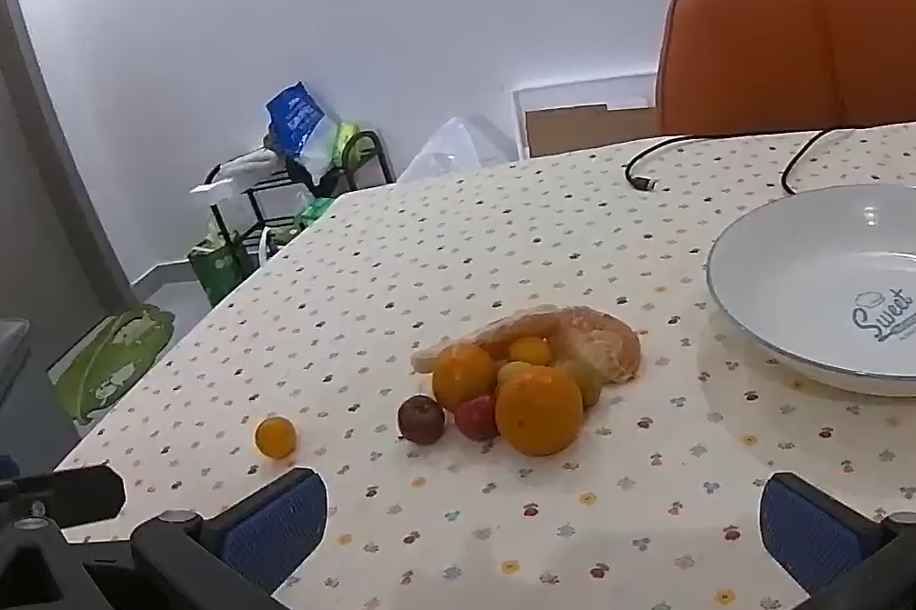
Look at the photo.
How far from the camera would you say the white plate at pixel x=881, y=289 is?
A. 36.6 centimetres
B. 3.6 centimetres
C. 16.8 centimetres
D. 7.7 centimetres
A. 36.6 centimetres
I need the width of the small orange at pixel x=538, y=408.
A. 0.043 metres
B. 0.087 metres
A. 0.043 metres
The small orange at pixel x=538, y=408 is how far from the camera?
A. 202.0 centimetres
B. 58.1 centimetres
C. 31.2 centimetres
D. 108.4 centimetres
C. 31.2 centimetres
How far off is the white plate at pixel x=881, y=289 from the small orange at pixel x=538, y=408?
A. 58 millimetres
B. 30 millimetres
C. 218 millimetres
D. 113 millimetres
C. 218 millimetres
